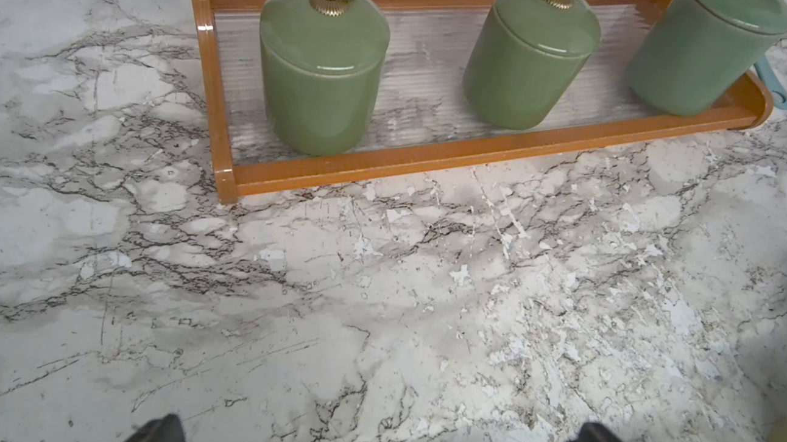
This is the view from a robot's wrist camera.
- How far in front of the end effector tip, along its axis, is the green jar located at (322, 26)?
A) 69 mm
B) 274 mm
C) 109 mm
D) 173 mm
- D) 173 mm
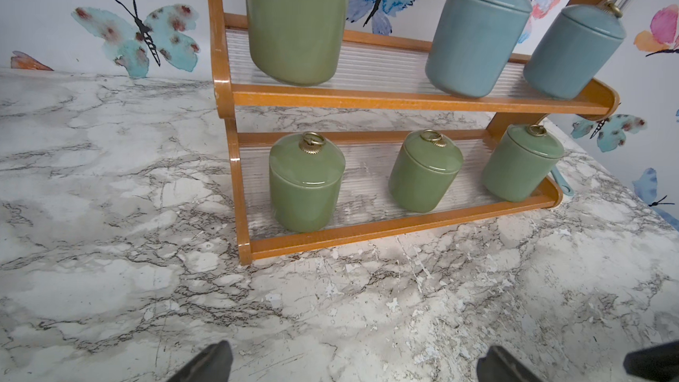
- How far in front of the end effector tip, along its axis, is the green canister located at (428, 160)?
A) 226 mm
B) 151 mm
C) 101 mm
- A) 226 mm
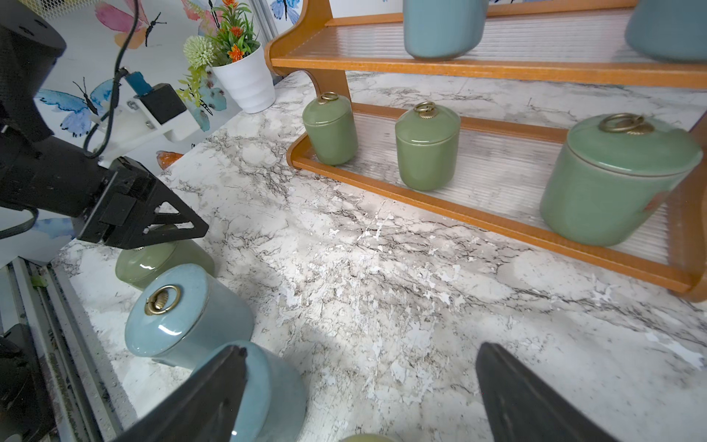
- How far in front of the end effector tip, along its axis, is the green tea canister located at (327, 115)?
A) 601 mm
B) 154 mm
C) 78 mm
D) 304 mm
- D) 304 mm
